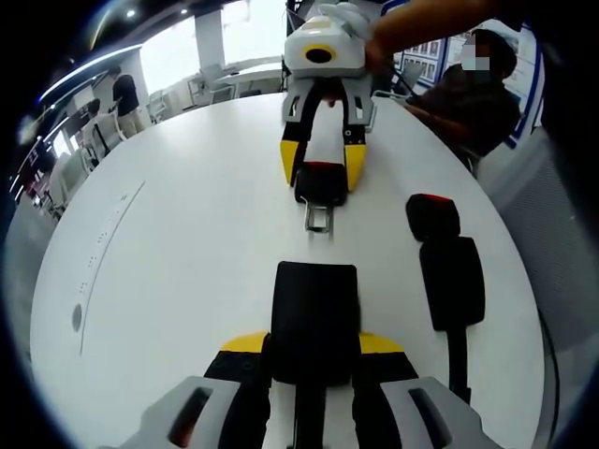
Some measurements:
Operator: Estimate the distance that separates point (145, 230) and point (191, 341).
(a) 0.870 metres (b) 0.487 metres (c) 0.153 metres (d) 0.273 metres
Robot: (c) 0.153 metres
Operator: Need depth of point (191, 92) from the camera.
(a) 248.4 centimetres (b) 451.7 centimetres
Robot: (a) 248.4 centimetres
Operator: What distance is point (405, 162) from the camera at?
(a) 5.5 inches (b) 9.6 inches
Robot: (b) 9.6 inches
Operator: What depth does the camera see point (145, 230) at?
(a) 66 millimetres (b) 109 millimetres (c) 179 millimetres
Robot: (c) 179 millimetres
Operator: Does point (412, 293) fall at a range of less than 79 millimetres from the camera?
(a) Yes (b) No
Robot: (b) No
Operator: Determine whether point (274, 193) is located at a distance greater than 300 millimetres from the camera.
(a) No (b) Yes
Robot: (a) No
